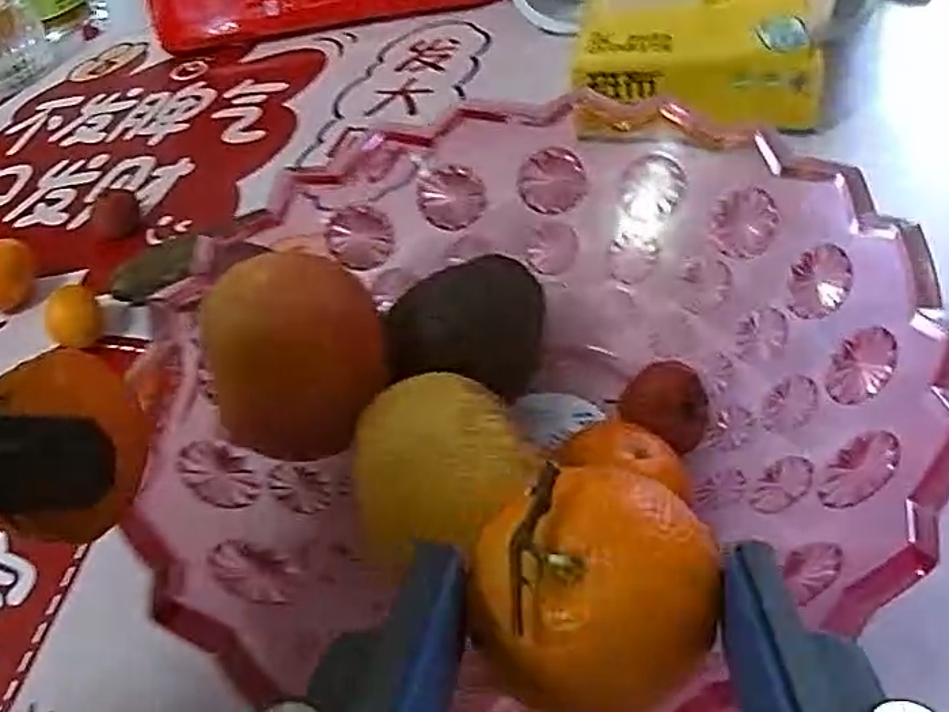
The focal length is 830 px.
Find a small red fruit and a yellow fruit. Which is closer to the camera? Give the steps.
Small red fruit: at (668, 397), depth: about 28.1 cm
Yellow fruit: at (441, 453), depth: about 21.7 cm
Depths: 21.7 < 28.1
Closer: yellow fruit
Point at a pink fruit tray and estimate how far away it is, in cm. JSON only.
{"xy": [751, 262], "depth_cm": 31.8}
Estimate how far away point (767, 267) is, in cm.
31.4
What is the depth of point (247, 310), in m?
0.24
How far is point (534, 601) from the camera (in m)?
0.11
